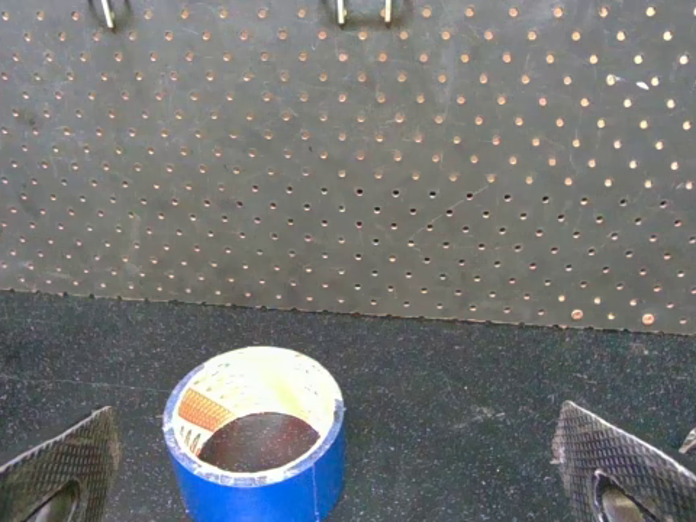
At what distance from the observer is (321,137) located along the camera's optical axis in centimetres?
32.4

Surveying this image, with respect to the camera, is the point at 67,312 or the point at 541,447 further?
the point at 67,312

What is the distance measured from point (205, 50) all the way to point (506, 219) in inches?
9.17

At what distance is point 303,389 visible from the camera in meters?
0.275

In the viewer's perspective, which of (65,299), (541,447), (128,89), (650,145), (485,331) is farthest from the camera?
(65,299)

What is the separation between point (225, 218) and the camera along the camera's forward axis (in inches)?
14.16

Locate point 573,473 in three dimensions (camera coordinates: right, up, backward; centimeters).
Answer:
(4.4, -4.1, -9.2)

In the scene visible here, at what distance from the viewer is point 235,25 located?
0.982ft

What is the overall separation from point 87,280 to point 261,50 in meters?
0.246

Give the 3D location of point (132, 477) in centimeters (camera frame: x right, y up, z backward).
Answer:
(-11.9, -11.9, -25.6)

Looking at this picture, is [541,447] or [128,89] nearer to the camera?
[541,447]

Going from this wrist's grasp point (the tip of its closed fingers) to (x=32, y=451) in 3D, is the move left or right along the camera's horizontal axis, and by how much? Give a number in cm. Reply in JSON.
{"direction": "left", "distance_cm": 4.8}

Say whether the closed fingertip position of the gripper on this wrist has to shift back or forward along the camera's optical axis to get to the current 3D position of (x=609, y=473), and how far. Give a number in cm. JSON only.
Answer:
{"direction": "back", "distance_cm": 1.9}

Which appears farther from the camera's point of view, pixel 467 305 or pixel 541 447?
pixel 467 305

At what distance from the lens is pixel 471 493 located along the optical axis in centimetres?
24.8

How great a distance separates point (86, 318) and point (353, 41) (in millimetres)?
296

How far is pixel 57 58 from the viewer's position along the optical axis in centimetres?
32.2

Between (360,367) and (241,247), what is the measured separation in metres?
0.131

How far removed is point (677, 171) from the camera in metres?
0.309

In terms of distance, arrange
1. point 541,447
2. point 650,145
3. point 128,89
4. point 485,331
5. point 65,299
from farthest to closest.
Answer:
1. point 65,299
2. point 485,331
3. point 128,89
4. point 650,145
5. point 541,447

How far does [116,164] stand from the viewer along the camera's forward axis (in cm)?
35.1

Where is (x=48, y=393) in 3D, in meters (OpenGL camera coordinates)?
(-0.199, -0.088, -0.308)

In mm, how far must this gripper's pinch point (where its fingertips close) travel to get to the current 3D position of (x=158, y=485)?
205

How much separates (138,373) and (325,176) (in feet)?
0.623

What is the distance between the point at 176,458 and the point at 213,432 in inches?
2.62

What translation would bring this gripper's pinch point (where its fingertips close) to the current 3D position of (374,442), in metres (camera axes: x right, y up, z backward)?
(0.018, -0.074, -0.176)

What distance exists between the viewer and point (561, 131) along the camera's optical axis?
30.6 cm
